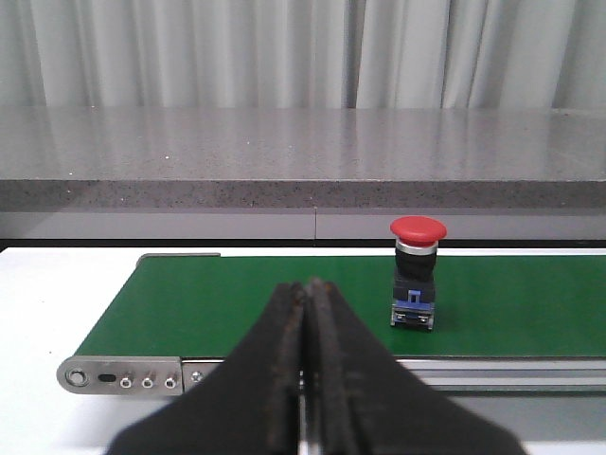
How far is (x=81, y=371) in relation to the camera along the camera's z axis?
303mm

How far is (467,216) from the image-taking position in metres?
0.610

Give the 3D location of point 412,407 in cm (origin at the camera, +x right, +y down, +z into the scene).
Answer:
(1.5, 2.8, 6.5)

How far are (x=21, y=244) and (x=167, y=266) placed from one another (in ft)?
1.064

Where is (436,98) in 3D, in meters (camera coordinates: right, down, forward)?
(0.294, -0.238, 1.027)

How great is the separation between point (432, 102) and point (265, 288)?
78.1 centimetres

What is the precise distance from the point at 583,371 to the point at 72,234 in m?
0.593

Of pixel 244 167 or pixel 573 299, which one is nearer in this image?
pixel 573 299

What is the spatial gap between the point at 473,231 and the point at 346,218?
17.1 centimetres

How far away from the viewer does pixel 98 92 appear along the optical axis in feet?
3.366

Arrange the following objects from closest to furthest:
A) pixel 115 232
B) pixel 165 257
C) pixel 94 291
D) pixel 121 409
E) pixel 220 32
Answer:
1. pixel 121 409
2. pixel 165 257
3. pixel 94 291
4. pixel 115 232
5. pixel 220 32

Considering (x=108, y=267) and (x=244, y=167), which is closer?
(x=108, y=267)

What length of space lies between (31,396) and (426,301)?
12.34 inches

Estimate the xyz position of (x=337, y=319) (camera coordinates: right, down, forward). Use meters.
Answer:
(0.007, 0.023, 0.095)

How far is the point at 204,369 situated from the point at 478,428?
0.896 feet

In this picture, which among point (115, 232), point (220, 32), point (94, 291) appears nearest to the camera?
point (94, 291)

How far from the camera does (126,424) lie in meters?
0.339

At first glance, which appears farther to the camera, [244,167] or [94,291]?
[244,167]

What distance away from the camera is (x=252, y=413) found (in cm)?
6.4

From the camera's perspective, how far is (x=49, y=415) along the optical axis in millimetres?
348

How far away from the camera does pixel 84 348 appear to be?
316mm

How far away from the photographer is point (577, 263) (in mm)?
432

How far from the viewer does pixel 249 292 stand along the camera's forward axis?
388 mm
